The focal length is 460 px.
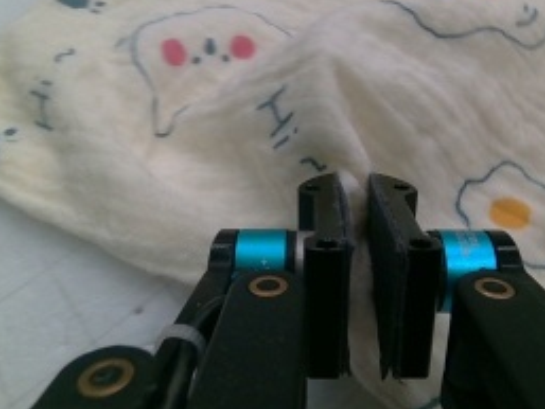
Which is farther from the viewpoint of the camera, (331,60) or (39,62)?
(39,62)

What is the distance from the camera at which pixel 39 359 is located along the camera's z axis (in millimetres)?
111

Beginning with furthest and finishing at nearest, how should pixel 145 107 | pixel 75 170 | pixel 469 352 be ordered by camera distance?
pixel 145 107 → pixel 75 170 → pixel 469 352

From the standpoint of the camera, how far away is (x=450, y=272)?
78mm

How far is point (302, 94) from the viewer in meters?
0.119

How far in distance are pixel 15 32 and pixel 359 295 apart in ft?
0.471

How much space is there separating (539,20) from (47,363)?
7.41 inches

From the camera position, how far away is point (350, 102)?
120 millimetres

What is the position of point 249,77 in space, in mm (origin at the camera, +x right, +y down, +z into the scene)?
(-7, -38, 137)

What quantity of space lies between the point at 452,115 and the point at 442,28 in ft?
0.124

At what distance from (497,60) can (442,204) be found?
65 mm

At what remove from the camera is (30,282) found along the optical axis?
0.120m

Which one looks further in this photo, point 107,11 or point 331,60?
point 107,11

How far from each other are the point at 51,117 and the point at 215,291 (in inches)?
3.15

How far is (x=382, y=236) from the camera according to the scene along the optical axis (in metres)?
0.087

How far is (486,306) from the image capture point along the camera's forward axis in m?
0.066

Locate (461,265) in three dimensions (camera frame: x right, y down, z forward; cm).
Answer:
(3.3, 1.1, 7.8)

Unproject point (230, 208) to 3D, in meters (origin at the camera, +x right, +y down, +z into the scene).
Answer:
(-0.010, 0.001, 0.111)

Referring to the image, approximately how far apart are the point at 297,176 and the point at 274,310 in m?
0.052

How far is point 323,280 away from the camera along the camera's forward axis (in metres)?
0.078

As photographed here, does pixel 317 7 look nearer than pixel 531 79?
No

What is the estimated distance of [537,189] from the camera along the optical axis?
0.389ft

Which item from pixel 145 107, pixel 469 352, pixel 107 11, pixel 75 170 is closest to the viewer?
pixel 469 352
